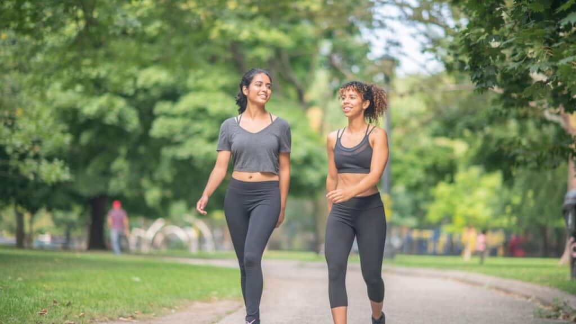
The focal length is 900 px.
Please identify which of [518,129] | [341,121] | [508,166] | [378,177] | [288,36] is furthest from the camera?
[341,121]

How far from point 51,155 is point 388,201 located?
1230cm

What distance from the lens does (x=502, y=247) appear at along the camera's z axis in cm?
5909

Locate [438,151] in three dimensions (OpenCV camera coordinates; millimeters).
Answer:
(5226, -381, 31359)

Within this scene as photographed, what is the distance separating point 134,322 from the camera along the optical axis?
29.0 feet

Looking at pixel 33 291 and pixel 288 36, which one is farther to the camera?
pixel 288 36

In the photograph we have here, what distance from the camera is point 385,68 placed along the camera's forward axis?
2159 centimetres

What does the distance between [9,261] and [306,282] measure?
558 centimetres

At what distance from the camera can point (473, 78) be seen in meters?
8.86

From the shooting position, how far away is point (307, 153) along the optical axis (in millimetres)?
31016

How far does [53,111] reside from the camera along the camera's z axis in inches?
1077

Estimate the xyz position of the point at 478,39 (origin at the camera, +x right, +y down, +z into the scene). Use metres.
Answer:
(1.87, -1.21, 8.86)

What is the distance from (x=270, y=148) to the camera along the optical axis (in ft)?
23.6

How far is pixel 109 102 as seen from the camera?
82.0ft

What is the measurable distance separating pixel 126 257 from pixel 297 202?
4253 centimetres

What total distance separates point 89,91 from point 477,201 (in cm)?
4691

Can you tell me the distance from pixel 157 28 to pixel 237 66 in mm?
14482

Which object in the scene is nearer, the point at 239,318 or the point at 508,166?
the point at 239,318

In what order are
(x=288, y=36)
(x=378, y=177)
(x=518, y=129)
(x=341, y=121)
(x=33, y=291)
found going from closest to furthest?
(x=378, y=177)
(x=33, y=291)
(x=518, y=129)
(x=288, y=36)
(x=341, y=121)

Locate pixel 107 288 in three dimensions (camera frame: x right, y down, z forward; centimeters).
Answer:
(-236, 165, 1177)

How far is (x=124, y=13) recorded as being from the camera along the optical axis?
15.4m

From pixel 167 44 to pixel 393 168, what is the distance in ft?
57.6

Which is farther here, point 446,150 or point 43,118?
point 446,150
